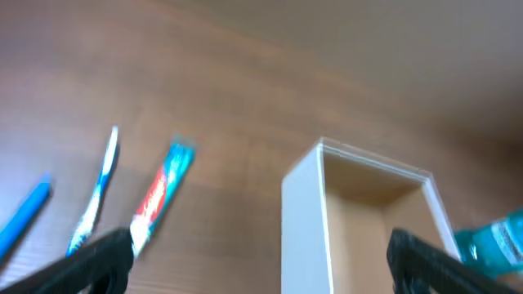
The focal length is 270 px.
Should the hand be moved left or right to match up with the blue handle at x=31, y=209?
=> My answer: left.
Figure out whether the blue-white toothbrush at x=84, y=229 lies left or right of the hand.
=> Looks like left.
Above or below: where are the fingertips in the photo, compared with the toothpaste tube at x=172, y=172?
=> The fingertips appear below the toothpaste tube at x=172, y=172 in the photo.
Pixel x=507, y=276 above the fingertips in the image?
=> No.
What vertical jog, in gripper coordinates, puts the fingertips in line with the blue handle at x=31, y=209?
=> The up/down move of the end effector in its own frame that lines it up with the blue handle at x=31, y=209 is 0.090 metres down.
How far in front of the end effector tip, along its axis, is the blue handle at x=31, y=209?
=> 0.127 metres from the fingertips.
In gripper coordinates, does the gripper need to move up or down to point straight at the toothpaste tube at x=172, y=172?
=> In the tool frame, the vertical direction toward the toothpaste tube at x=172, y=172 is down.
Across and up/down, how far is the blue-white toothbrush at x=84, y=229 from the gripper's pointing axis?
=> Shift 0.175 metres to the left and 0.115 metres down.
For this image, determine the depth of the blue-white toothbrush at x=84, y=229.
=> I'd estimate 0.260 metres.
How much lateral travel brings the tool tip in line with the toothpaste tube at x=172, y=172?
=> Approximately 0.109 metres to the left.
